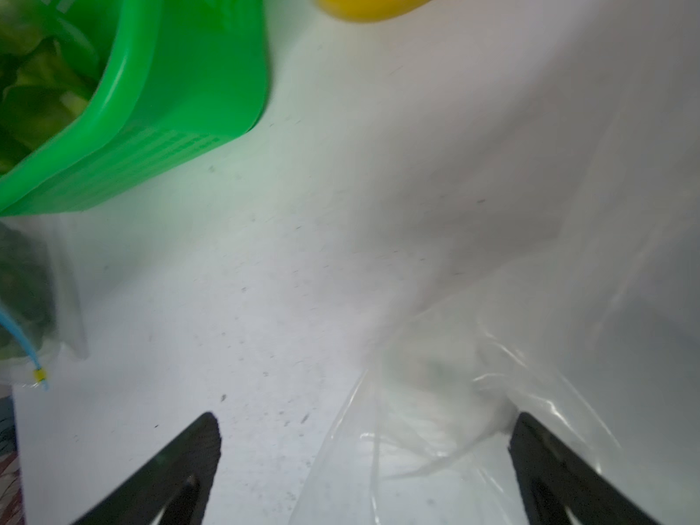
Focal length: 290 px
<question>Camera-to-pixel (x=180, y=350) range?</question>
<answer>26.8 centimetres</answer>
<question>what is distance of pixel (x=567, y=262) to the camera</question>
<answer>12.3 centimetres</answer>
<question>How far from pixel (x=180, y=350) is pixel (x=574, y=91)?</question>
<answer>31.8 centimetres</answer>
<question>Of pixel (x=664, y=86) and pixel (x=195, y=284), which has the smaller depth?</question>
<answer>Pixel (x=664, y=86)</answer>
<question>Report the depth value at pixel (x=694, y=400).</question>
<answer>10.4 centimetres</answer>
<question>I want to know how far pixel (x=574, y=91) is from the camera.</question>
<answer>12.0 centimetres</answer>
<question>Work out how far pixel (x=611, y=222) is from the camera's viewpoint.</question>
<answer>11.5 centimetres</answer>
